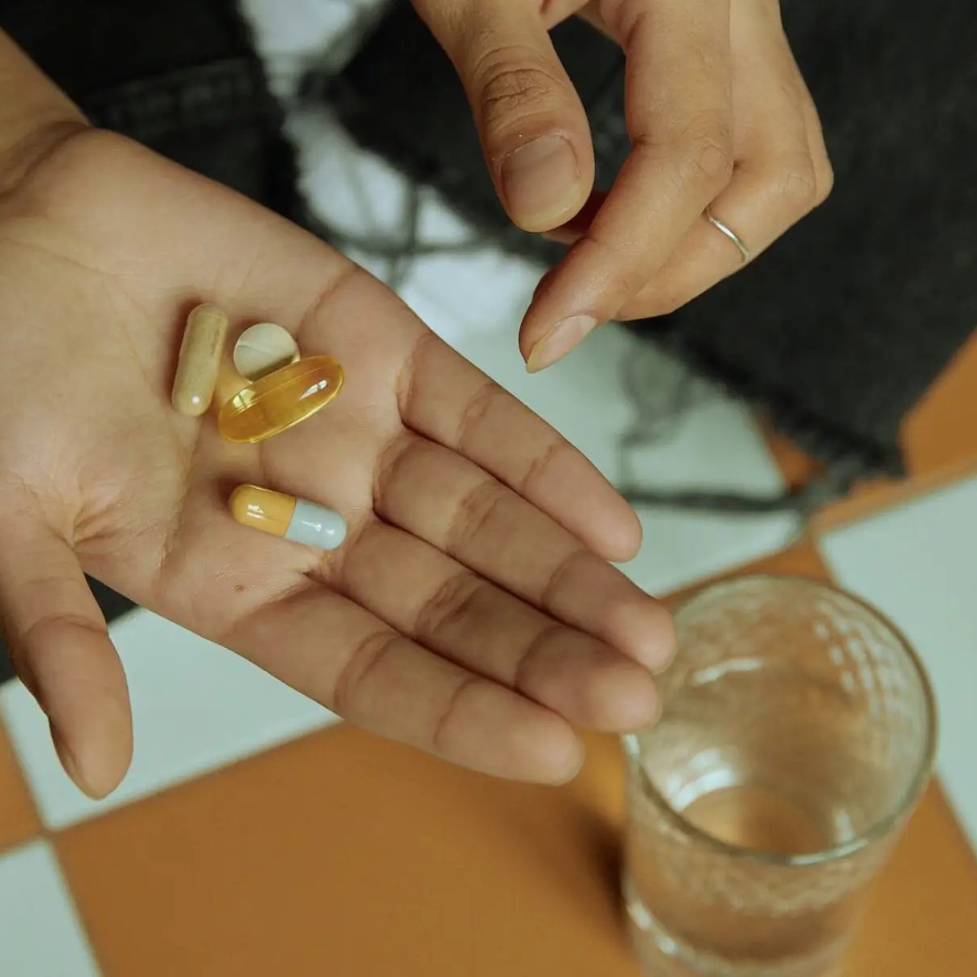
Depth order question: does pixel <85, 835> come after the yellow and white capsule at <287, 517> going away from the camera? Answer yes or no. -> yes
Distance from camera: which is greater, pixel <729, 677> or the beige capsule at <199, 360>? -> pixel <729, 677>
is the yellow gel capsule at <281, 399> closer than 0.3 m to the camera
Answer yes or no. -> no
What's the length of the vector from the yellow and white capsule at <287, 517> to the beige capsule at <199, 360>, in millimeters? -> approximately 38 mm
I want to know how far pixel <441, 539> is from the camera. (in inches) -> approximately 17 in
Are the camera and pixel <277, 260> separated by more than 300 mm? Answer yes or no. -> yes
